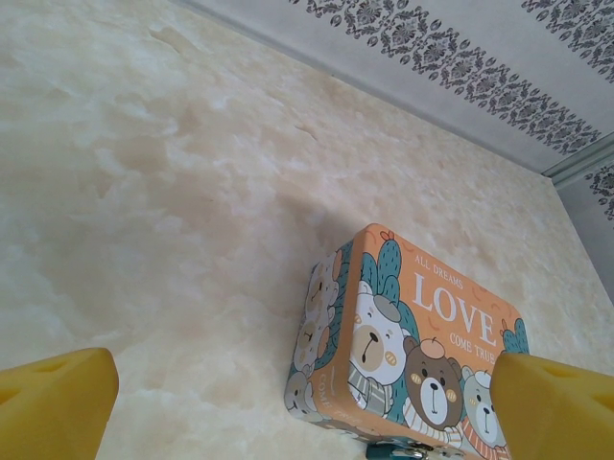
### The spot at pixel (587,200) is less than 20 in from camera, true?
No

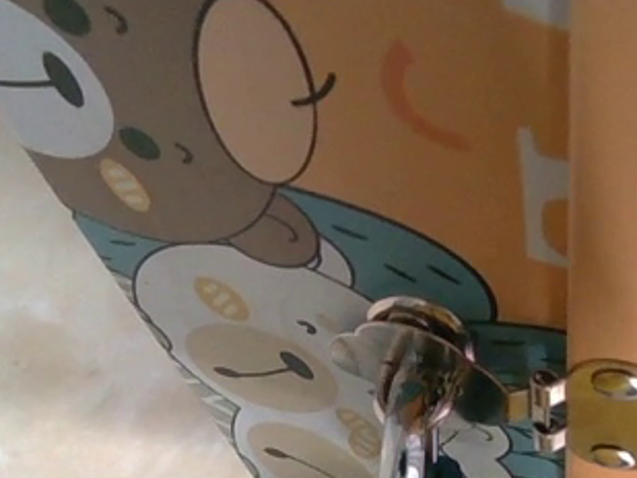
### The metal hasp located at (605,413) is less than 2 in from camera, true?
No

